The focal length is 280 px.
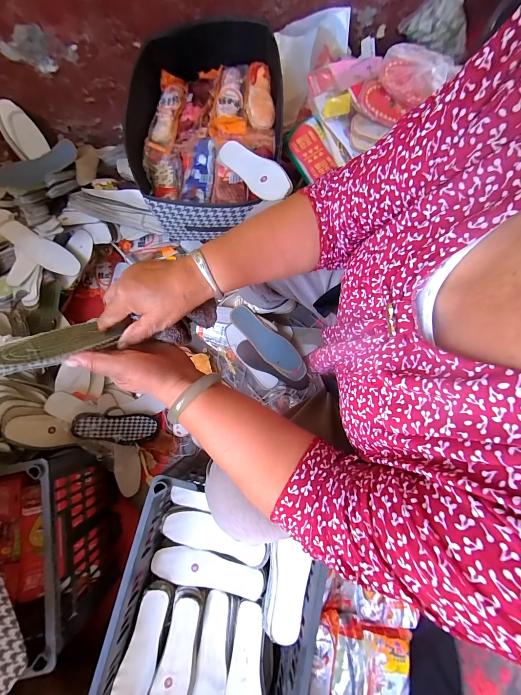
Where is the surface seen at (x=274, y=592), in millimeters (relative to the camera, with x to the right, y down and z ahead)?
(27, 474, 534)

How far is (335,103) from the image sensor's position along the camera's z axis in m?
0.542

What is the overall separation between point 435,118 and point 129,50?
102.7cm

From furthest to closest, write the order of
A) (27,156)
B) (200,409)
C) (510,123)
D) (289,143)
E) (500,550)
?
(27,156)
(289,143)
(200,409)
(510,123)
(500,550)

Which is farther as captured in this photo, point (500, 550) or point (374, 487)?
point (374, 487)

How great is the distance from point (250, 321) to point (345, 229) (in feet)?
1.606

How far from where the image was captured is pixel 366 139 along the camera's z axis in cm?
54.2

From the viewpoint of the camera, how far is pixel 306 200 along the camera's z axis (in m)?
0.331

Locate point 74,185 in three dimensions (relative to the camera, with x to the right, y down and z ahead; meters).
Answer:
(-0.537, -0.468, 0.795)

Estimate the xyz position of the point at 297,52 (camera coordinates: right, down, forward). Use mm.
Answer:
(110, -878, 821)

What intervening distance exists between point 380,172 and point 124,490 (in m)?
0.857

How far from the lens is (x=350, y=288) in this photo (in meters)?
0.316

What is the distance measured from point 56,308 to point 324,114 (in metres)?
0.827

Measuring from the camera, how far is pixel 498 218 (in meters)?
0.168

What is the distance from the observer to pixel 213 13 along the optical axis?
768 millimetres

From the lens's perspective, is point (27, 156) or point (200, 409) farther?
point (27, 156)

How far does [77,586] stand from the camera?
23.42 inches

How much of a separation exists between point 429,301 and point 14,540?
3.223 feet

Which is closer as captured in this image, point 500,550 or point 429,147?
point 500,550

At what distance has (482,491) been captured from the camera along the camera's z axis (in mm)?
160

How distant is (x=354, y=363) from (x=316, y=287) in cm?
19.9

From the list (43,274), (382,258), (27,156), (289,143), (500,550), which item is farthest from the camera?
(27,156)

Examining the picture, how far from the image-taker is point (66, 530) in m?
0.554
